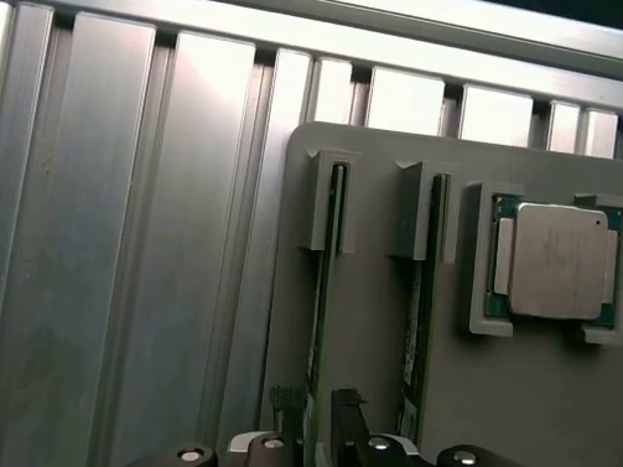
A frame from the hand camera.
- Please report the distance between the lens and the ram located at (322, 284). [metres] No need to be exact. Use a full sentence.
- From the viewpoint of this photo, the ram located at (322, 284) is 0.18 metres away.
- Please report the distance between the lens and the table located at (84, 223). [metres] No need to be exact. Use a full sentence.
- From the viewpoint of this photo, the table located at (84, 223) is 0.18 metres away.
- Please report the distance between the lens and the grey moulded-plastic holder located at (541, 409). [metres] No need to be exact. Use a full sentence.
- From the viewpoint of this photo, the grey moulded-plastic holder located at (541, 409) is 0.20 metres away.
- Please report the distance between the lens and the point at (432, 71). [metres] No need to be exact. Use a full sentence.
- From the viewpoint of this photo, the point at (432, 71) is 0.20 metres away.
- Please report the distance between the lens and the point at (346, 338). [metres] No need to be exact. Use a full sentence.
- From the viewpoint of this photo, the point at (346, 338) is 0.19 metres away.
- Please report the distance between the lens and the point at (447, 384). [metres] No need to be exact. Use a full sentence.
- From the viewpoint of this photo, the point at (447, 384) is 0.20 metres away.
